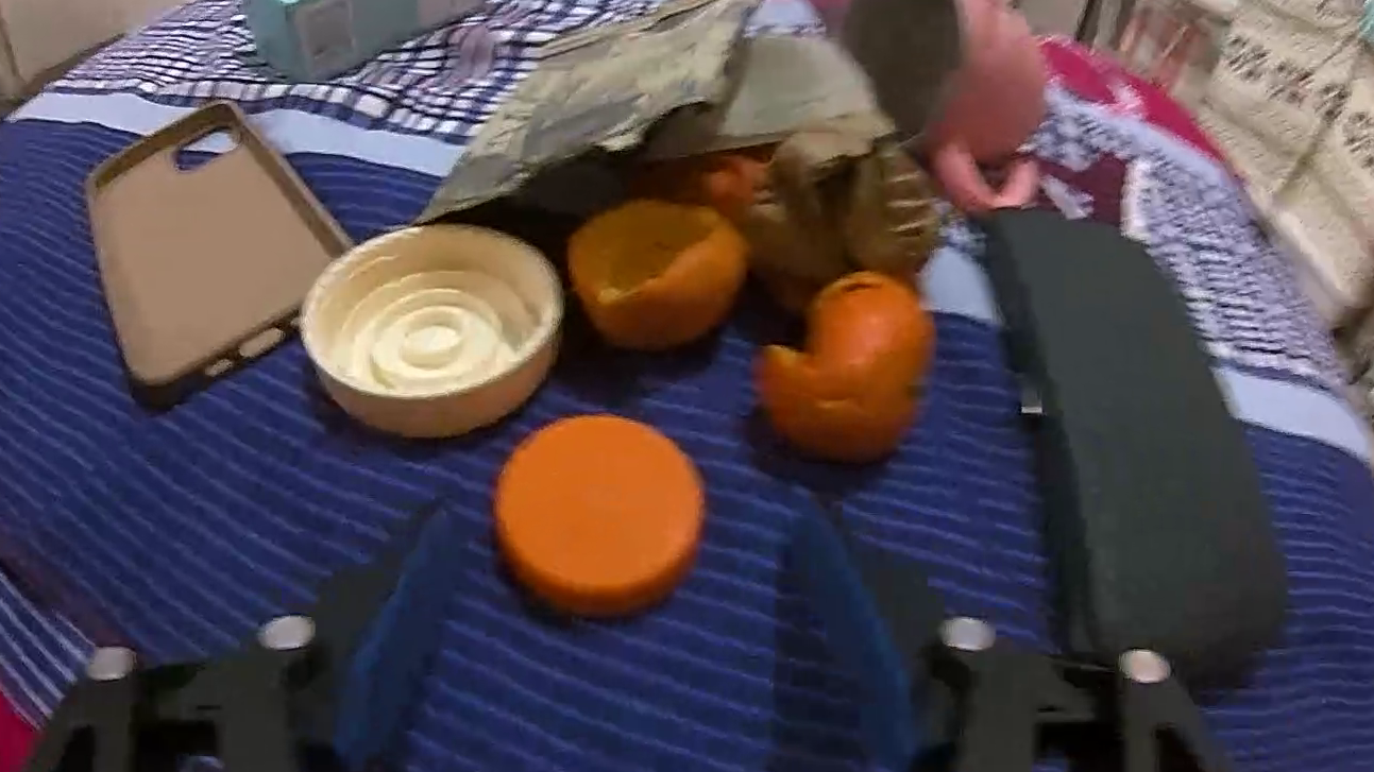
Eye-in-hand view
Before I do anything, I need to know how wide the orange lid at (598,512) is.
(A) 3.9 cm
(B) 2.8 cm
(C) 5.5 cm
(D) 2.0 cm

(A) 3.9 cm

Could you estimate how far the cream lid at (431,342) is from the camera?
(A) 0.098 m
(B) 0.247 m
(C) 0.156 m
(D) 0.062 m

(C) 0.156 m

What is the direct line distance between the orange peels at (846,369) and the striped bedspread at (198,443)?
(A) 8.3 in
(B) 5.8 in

(B) 5.8 in

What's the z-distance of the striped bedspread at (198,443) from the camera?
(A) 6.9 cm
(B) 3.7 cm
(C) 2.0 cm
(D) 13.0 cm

(D) 13.0 cm

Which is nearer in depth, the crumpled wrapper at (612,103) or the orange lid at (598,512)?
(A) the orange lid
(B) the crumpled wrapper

(A) the orange lid

